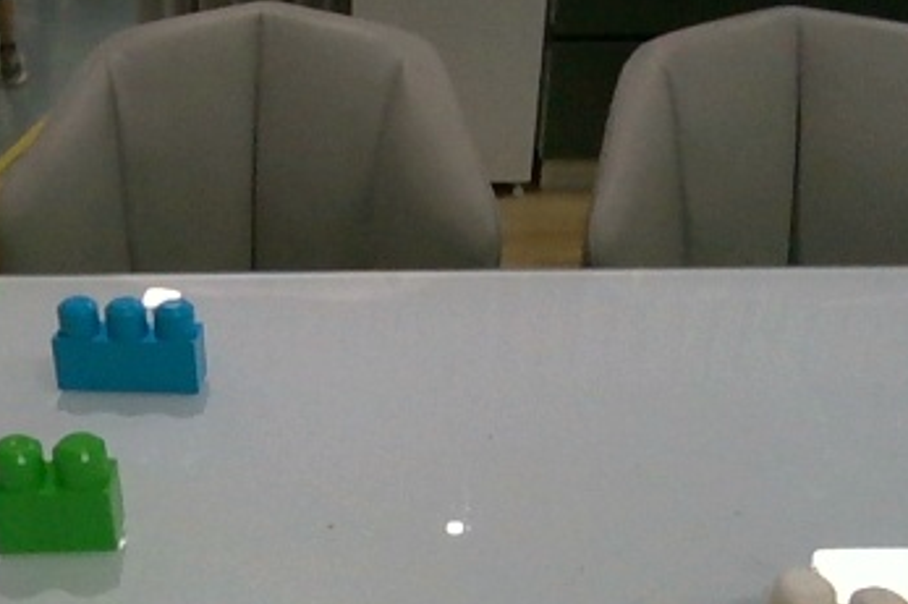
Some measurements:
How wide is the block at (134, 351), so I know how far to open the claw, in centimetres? 6.1 cm.
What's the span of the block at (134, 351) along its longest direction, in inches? 3.8 in.
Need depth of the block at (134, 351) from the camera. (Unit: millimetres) 674 mm.
